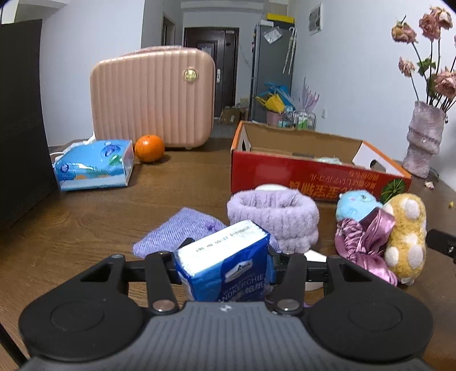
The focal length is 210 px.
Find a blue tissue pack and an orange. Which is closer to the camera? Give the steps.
Blue tissue pack: at (225, 265), depth: about 9.9 cm
Orange: at (149, 148), depth: about 39.9 cm
Comparison: 9.9 < 39.9
Answer: blue tissue pack
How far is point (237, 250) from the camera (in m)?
0.10
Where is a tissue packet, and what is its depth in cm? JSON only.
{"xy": [93, 165], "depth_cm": 29.7}
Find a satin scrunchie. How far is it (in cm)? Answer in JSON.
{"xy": [362, 239], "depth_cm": 18.6}
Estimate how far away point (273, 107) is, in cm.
244.3
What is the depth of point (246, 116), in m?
3.91
